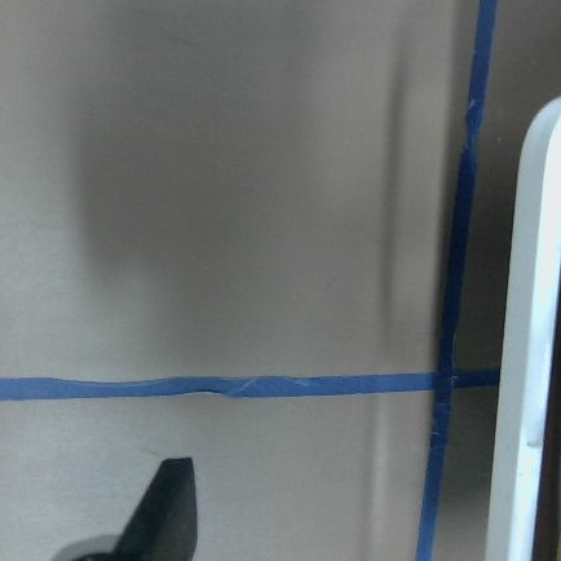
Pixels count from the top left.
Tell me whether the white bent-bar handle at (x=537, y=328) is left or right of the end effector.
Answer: Right
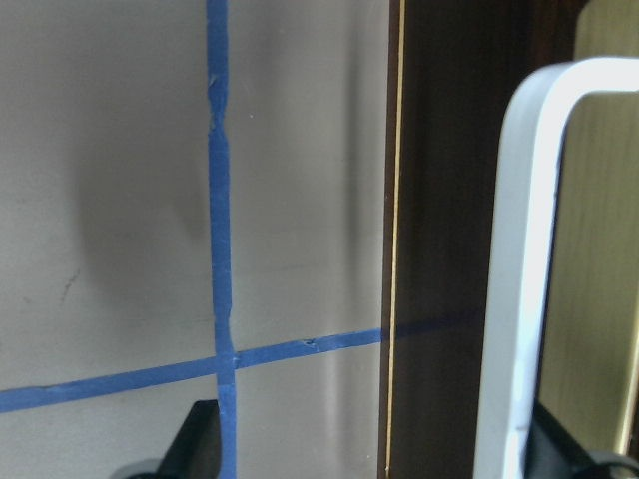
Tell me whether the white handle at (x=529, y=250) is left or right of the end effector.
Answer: Right
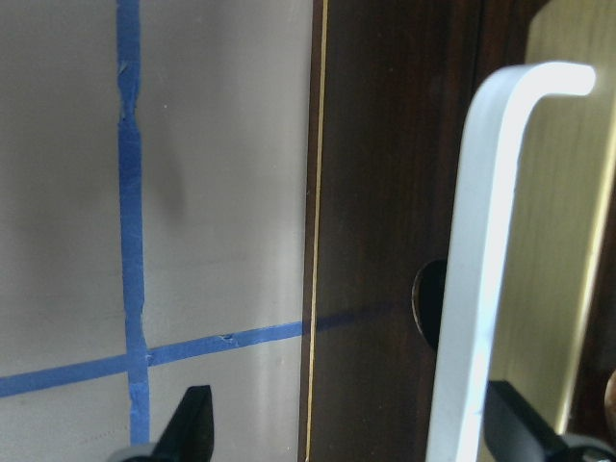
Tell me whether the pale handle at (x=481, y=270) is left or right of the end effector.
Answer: Right
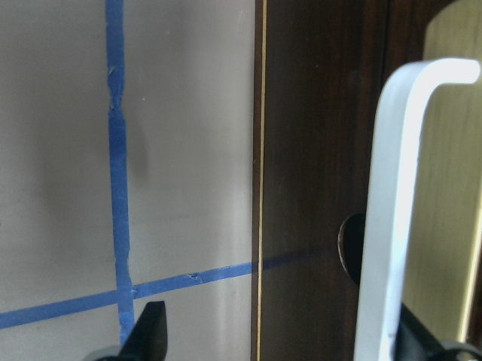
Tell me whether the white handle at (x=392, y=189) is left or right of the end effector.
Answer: Right
